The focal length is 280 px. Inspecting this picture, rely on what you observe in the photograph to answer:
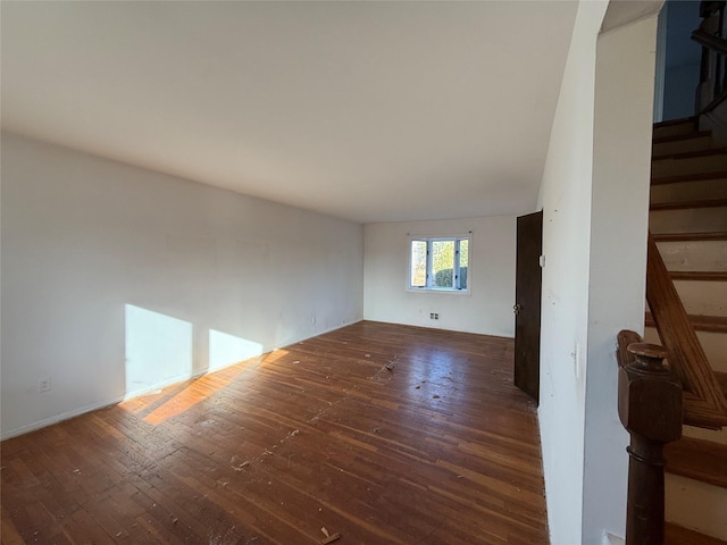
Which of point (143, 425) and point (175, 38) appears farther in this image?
point (143, 425)

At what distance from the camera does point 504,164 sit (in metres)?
2.71

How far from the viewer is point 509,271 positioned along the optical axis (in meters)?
5.38

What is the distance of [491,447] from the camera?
220cm

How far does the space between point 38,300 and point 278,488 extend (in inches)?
98.7

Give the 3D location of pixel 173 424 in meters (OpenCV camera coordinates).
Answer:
(-1.68, 1.34, 2.50)

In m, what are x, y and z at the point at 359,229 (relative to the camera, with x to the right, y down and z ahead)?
(-0.10, -1.03, 6.80)

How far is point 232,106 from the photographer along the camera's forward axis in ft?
5.68

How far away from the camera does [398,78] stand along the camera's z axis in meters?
1.48

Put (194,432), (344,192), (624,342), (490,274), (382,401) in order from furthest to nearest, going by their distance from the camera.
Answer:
(490,274) → (344,192) → (382,401) → (194,432) → (624,342)

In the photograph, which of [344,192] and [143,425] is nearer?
[143,425]

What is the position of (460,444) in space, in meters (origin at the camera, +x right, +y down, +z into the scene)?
(0.77, 1.36, 2.24)

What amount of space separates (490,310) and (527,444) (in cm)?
358

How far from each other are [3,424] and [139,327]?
1.07 m

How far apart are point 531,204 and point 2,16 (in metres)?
5.30

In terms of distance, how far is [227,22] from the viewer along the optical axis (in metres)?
1.14

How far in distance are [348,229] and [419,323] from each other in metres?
2.63

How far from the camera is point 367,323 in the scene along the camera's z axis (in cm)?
661

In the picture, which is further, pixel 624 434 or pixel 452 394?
pixel 452 394

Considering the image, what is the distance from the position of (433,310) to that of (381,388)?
127 inches

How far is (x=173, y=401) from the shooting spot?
9.50 ft

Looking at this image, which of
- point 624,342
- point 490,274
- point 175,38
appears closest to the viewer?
point 624,342

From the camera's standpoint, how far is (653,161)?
2.04 meters
